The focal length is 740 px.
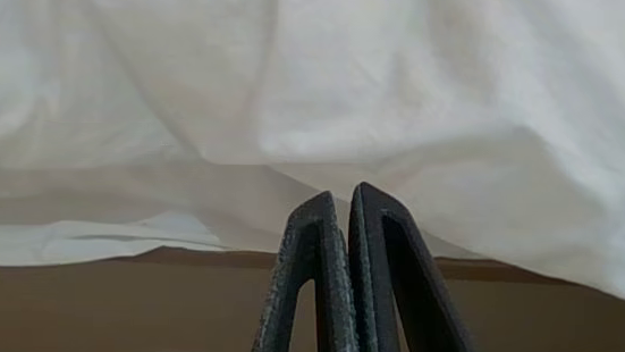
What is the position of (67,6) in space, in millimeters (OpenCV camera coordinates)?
(-179, -123, 545)

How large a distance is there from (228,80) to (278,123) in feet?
0.178

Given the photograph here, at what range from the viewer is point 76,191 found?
0.652m

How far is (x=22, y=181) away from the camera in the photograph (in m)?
0.651

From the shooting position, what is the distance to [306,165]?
507 millimetres

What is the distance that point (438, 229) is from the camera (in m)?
0.504

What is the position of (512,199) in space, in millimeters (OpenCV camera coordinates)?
(124, 15, 466)

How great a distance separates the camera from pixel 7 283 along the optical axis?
2.732ft

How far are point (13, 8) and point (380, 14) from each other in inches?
10.80

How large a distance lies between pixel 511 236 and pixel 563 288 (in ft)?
0.995

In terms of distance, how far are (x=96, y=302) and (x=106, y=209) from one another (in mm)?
218

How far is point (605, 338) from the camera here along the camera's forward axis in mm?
779

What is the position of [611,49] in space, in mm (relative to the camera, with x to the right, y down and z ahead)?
(184, -77, 469)

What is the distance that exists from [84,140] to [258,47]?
6.74 inches

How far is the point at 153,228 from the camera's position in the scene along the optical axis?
66.7 cm

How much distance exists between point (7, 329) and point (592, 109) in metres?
0.731

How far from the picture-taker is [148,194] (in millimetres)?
647

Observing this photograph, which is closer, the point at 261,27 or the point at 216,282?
the point at 261,27

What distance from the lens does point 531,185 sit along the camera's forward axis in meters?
0.457
